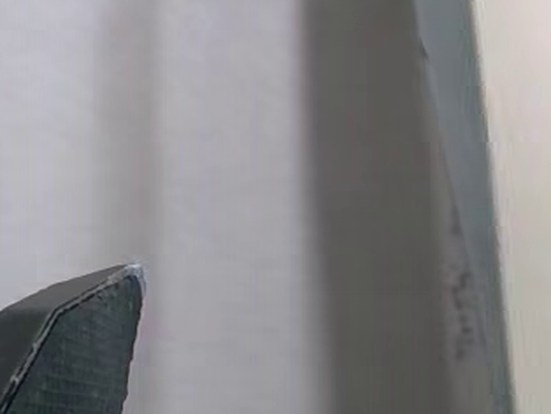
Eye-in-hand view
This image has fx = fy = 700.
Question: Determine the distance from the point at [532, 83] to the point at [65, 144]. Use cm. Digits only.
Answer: 9.5

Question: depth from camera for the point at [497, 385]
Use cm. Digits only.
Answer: 12.1

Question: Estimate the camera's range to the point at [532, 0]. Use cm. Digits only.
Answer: 14.5

